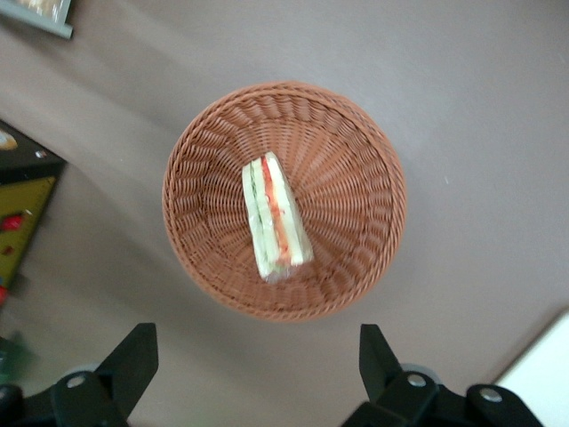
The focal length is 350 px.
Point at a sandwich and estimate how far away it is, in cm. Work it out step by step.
Location: (276, 218)
Endpoints: (249, 225), (297, 208)
Apparent size = √((297 - 249)² + (225 - 208)²) = 51 px
Actual size ≈ 5.7 cm
Distance from the camera = focal length · actual size / apparent size = 350 · 5.7 / 51 = 39.1 cm
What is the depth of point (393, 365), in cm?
11.5
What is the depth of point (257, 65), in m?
0.427
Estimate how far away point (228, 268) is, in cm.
47.4
